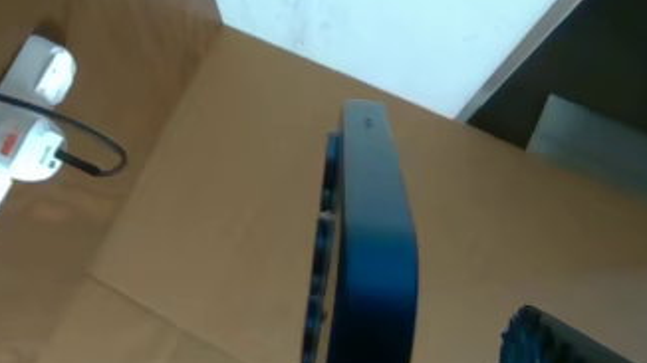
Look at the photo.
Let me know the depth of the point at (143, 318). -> Depth: 33.1 inches.
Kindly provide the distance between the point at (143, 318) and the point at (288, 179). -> It comes to 10.4 inches.
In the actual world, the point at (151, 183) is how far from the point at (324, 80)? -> The distance is about 11.1 inches.
